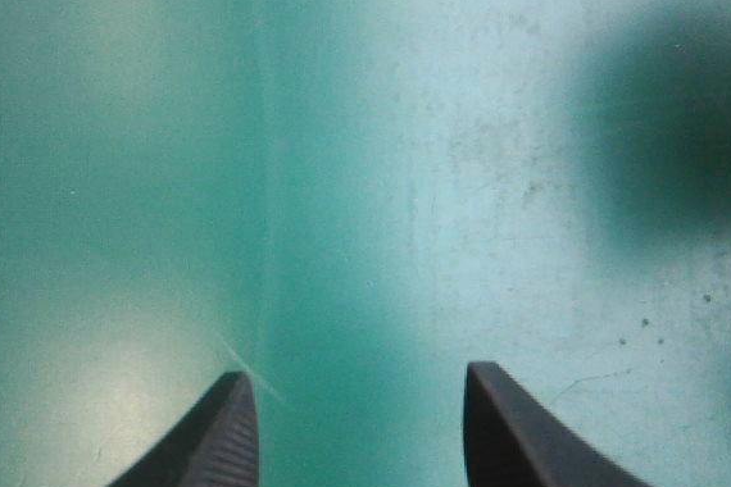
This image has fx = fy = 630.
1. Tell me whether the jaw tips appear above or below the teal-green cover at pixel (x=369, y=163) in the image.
below
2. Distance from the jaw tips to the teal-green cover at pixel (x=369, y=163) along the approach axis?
approximately 7.9in
